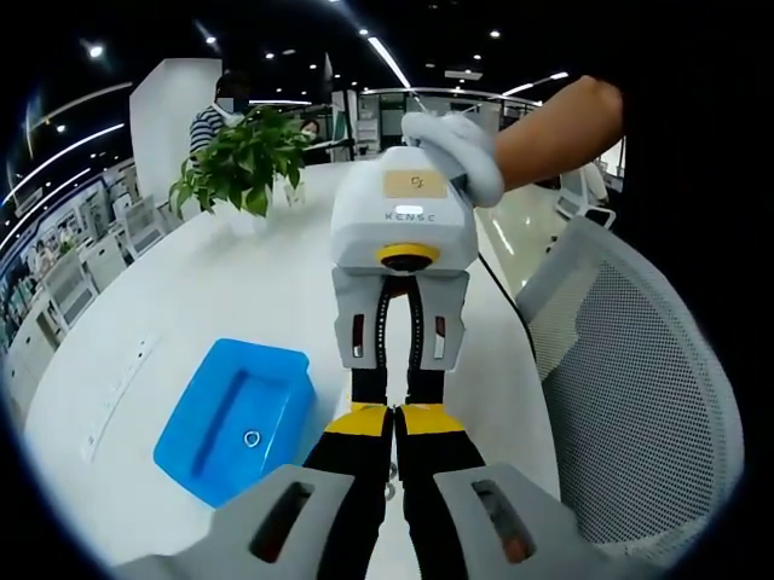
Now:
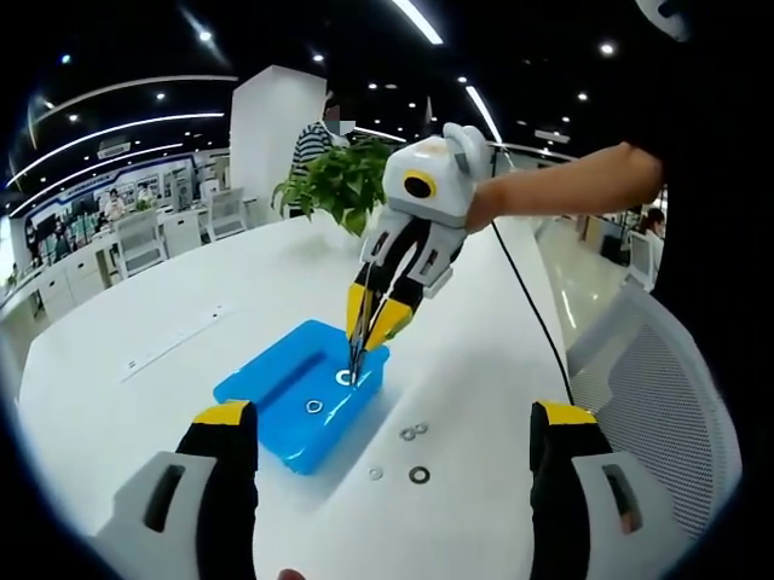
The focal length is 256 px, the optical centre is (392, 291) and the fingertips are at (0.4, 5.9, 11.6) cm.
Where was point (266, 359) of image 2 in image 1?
[190, 398]
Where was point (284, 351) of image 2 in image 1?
[205, 382]
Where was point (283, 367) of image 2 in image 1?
[210, 403]
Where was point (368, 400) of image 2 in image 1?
[305, 415]
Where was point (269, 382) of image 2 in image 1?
[201, 426]
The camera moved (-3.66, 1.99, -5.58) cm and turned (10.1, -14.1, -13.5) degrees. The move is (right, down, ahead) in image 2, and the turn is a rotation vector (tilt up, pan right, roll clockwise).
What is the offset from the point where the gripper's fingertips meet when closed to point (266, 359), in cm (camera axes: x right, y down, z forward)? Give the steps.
Match in image 1: (190, 398)
Lens distortion: too large to triangulate
Depth by eye ≈ 25.9 cm
Right of the camera ≈ -14.3 cm
Down from the camera ≈ 7.8 cm
From the fingertips = (right, down, depth) - fingertips = (-14.3, 7.8, 25.9) - (0.4, 5.9, 11.6) = (-14.7, 1.9, 14.3) cm
Between the fingers? no
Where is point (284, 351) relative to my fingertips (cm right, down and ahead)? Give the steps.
Match in image 1: (205, 382)
Lens distortion: too large to triangulate
Depth by eye ≈ 28.3 cm
Right of the camera ≈ -12.9 cm
Down from the camera ≈ 7.2 cm
From the fingertips = (right, down, depth) - fingertips = (-12.9, 7.2, 28.3) - (0.4, 5.9, 11.6) = (-13.3, 1.3, 16.7) cm
Between the fingers? no
